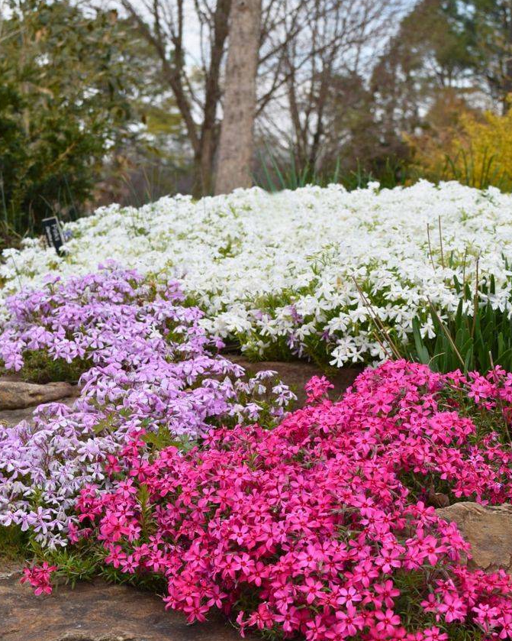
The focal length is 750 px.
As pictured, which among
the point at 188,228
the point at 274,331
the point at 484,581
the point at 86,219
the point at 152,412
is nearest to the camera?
the point at 484,581

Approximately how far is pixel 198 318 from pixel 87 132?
5778mm

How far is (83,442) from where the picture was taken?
304 cm

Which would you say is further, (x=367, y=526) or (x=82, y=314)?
(x=82, y=314)

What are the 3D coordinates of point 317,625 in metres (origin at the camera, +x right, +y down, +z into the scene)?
(0.18, 0.88, 2.16)

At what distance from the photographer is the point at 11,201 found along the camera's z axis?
326 inches

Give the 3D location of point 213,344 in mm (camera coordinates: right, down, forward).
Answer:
(-247, 137, 4360)

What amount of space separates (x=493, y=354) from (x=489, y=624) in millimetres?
1804

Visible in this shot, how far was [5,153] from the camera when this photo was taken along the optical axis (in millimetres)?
8488

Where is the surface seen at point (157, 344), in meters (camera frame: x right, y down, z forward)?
(-0.53, 0.13, 4.03)

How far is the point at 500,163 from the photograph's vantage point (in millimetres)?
9811

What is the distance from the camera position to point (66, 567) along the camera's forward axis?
2.69 m

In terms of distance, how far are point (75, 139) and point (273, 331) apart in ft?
19.1

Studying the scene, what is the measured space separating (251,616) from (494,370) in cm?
146

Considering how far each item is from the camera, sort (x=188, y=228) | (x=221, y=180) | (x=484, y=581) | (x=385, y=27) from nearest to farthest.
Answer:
(x=484, y=581), (x=188, y=228), (x=221, y=180), (x=385, y=27)

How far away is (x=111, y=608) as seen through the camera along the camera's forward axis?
8.42 feet

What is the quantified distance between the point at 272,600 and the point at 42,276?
326 centimetres

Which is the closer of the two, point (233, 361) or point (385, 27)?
point (233, 361)

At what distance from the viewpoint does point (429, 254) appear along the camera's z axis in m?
4.36

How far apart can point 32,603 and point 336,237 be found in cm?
314

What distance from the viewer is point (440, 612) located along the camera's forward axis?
7.05ft

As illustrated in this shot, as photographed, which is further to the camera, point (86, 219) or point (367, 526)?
point (86, 219)

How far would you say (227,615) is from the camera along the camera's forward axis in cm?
248
